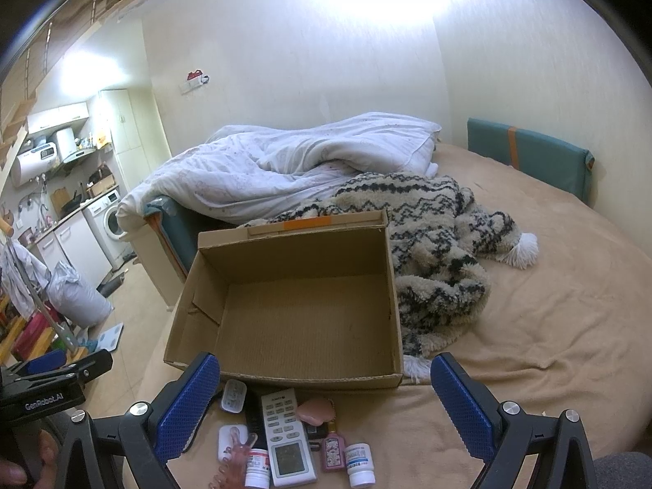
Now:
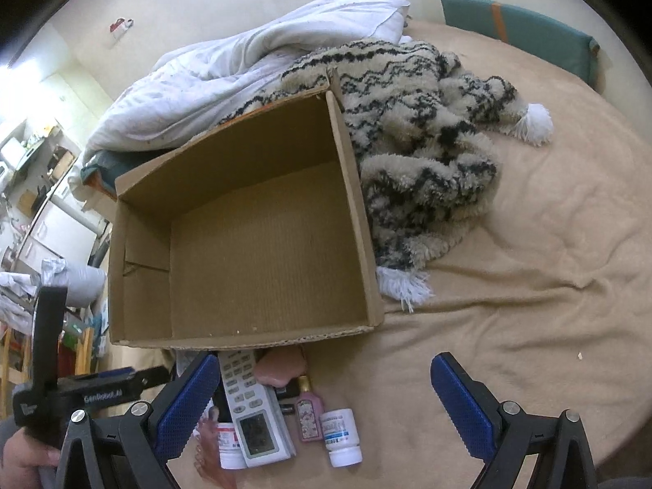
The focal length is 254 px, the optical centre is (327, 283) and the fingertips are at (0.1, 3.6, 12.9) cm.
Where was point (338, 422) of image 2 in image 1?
[360, 450]
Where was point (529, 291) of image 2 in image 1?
[503, 372]
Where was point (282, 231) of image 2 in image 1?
[328, 316]
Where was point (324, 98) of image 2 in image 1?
[383, 232]
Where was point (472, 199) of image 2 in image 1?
[466, 310]
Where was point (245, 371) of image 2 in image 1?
[287, 411]
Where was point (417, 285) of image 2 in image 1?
[423, 367]
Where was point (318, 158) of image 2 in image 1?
[365, 270]
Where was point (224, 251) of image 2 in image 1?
[276, 322]
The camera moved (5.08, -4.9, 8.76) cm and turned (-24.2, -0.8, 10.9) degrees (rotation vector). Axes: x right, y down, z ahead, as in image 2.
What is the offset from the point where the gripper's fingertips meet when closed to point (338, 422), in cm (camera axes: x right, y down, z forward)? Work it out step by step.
Match in image 1: (360, 450)
Lens distortion: too large to triangulate
Depth by eye ~ 17.5 cm
Right of the camera ~ 0.8 cm
Down from the camera ~ 10.7 cm
From the fingertips = (right, down, depth) - fingertips = (0.8, 10.7, 17.5) - (0.1, 3.6, 12.9) = (0.7, 7.1, 4.6) cm
If I closed now, would that point be between the fingertips? no
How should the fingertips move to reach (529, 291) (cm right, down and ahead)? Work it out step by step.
Match in image 1: (503, 372)
Lens distortion: too large to triangulate
Depth by eye ~ 17.7 cm
Right of the camera ~ 18.4 cm
Down from the camera ~ 0.8 cm
From the fingertips = (right, down, depth) - fingertips = (18.4, 0.8, 17.7) - (0.1, 3.6, 12.9) = (18.3, -2.8, 4.8) cm
If I closed now, would that point be between the fingertips? no
